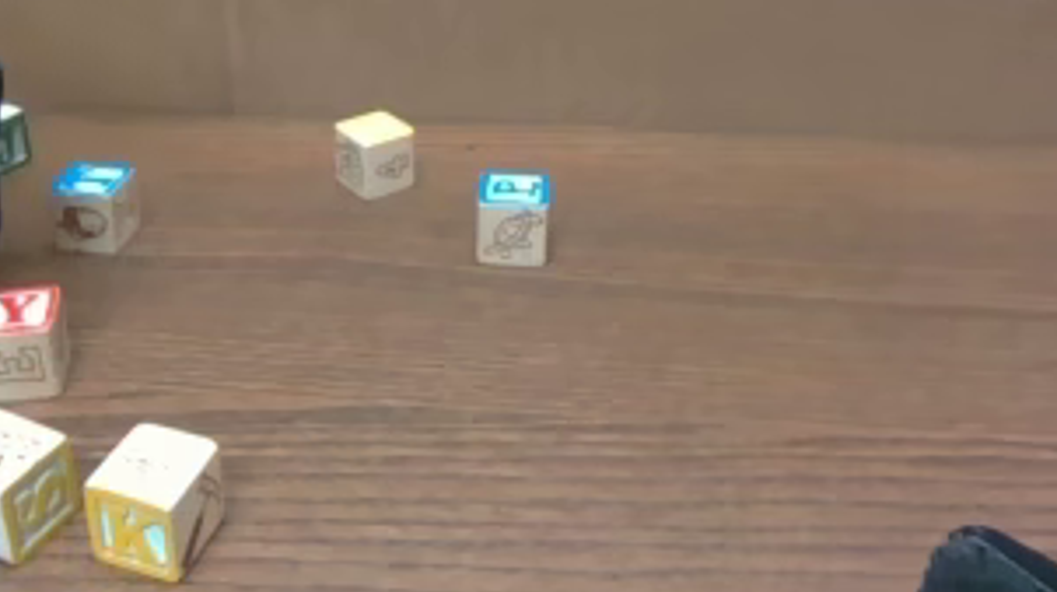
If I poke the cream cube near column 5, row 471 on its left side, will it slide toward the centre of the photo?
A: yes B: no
A
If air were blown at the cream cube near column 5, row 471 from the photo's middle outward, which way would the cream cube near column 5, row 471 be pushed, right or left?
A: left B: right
A
